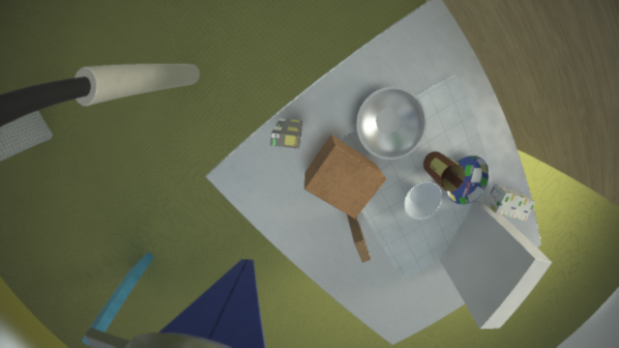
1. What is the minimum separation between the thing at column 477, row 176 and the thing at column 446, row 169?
0.3 inches
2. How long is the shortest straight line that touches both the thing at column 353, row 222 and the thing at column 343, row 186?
1.2 inches
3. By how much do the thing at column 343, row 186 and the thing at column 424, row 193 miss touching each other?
3.0 inches
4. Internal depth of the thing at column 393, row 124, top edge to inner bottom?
1.3 inches
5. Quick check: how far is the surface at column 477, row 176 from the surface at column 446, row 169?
4.0 inches
